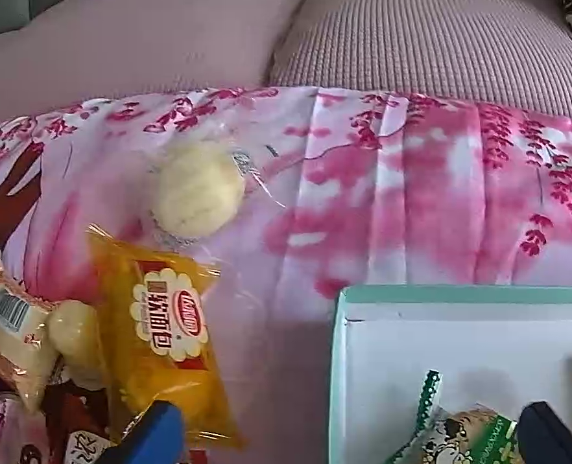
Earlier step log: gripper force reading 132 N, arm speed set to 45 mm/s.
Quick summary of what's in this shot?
Packaged snacks, including a yellow-orange packet and a pale round item in clear wrap, lie on a pink and white floral cloth beside a white bin with a green rim that has a green patterned package in it.
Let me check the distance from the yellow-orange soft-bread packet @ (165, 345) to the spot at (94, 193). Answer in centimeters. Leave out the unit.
16.0
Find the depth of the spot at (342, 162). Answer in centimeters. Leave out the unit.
25.4
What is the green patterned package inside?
It's in the white container with the green rim.
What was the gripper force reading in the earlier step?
The gripper force reading was 132 N.
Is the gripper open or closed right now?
It's open, with the two dark fingertips well apart.
